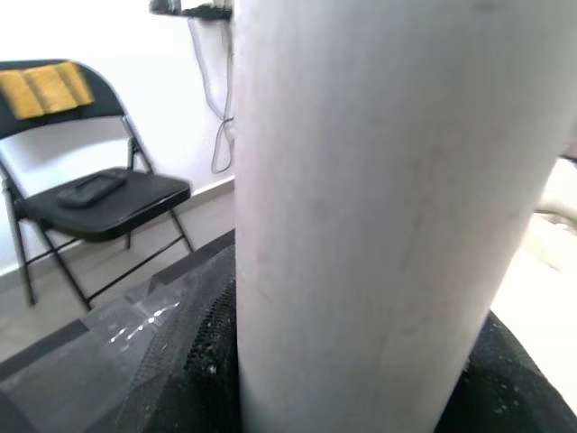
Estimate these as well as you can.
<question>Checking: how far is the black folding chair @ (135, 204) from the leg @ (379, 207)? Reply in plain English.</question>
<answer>The actual distance between the black folding chair @ (135, 204) and the leg @ (379, 207) is close to 1012 millimeters.</answer>
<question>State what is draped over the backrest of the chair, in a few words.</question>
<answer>A yellow cloth</answer>
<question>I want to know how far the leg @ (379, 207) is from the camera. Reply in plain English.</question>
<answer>In this image, the depth of the leg @ (379, 207) is roughly 48 millimeters.</answer>
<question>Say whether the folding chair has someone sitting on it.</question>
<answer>No, nobody is sitting on the folding chair.</answer>
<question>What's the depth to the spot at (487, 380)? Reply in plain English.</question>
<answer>Along the camera's viewing axis, the spot at (487, 380) is 58 millimeters out.</answer>
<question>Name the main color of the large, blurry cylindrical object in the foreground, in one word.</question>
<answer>White</answer>
